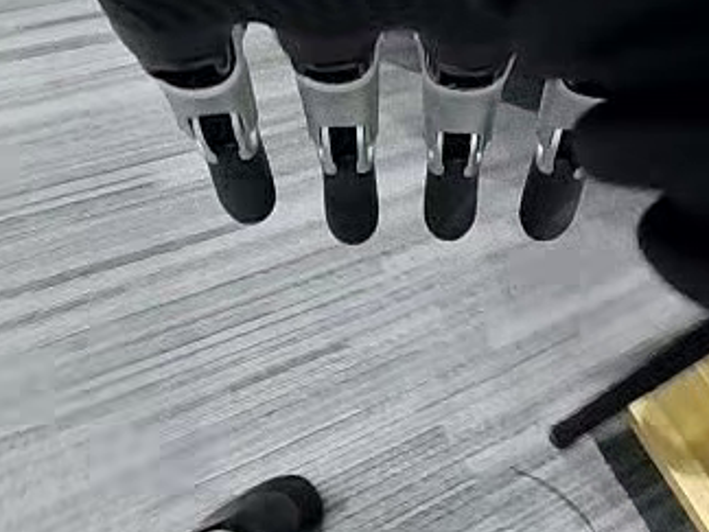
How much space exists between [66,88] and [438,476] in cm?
53.4

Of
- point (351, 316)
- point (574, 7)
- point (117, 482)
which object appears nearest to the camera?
point (574, 7)

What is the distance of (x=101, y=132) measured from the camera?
71.8 cm

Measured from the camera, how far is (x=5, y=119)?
702 millimetres

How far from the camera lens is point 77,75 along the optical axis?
746 millimetres

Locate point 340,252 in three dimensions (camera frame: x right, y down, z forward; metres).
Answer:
(-0.014, -0.012, 0.708)

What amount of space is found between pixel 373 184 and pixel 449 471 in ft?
1.573

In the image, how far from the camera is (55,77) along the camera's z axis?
0.741m

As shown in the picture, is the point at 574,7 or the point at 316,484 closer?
the point at 574,7

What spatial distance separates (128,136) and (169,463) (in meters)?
0.337

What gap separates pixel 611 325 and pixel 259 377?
1.270 ft

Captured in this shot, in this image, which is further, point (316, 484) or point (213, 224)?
point (213, 224)

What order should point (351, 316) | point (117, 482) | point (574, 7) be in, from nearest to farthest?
point (574, 7) < point (117, 482) < point (351, 316)

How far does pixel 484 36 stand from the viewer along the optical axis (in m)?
0.116

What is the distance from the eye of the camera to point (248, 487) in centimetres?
57.4

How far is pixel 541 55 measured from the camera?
7.0 cm

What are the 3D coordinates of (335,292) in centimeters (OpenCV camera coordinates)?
(-1.8, 2.7, 68.4)

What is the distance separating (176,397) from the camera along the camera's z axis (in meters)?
0.600

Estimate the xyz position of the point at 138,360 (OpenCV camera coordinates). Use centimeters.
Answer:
(-19.1, 8.5, 61.1)

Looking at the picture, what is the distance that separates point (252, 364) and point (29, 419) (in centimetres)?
18.8

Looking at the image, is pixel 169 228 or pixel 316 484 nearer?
pixel 316 484

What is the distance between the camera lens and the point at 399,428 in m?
0.626

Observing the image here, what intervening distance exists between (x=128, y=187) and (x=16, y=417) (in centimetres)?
24.3
